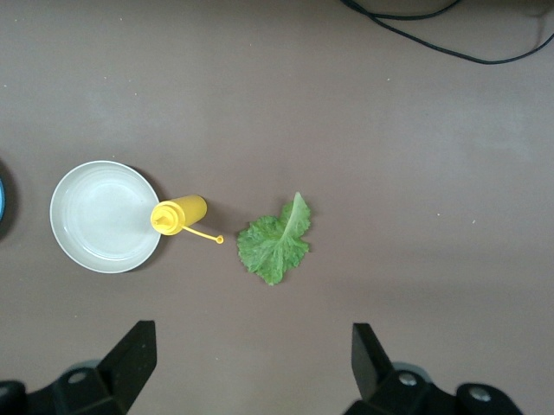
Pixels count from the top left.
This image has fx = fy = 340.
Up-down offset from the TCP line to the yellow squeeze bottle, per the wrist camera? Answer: 0.017 m up
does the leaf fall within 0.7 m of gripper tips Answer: yes
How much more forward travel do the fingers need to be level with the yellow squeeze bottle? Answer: 0.288 m
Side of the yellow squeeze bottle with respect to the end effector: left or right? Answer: left
